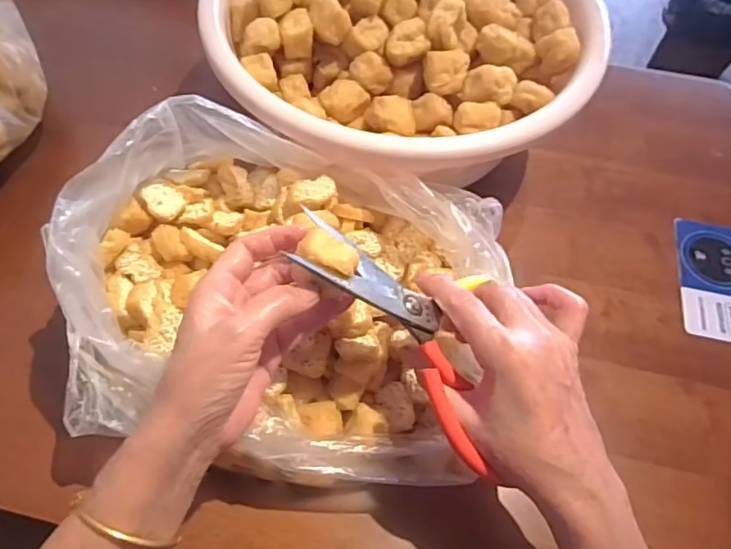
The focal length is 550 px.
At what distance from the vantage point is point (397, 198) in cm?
40.7

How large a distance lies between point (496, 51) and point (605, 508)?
1.203 feet

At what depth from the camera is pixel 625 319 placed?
0.51m

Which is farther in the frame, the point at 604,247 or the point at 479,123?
the point at 604,247

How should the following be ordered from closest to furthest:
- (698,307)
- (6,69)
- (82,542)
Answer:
1. (82,542)
2. (6,69)
3. (698,307)

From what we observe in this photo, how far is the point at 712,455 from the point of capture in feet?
1.47

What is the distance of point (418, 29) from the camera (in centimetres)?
49.6

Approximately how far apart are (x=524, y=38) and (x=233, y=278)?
37.3cm

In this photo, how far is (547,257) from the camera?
0.54 meters

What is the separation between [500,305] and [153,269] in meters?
0.24

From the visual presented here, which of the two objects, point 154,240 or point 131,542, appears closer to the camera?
point 131,542

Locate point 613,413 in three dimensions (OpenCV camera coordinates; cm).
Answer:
(19.3, 11.1, 45.8)

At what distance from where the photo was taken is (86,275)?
1.065 feet

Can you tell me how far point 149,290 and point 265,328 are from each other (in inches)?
5.06

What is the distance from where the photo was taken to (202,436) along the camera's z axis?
10.90 inches

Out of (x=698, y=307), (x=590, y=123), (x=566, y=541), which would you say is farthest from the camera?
(x=590, y=123)

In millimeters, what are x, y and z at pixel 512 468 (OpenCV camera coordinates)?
(78, 106, 306)

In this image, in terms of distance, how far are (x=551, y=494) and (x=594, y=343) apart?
0.21 m

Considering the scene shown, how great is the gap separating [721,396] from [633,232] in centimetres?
16.5

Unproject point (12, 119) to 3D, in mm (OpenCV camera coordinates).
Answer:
(-313, -136, 464)

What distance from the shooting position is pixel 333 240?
315 mm

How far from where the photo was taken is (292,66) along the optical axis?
0.51 m

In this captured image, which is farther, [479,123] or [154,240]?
[479,123]
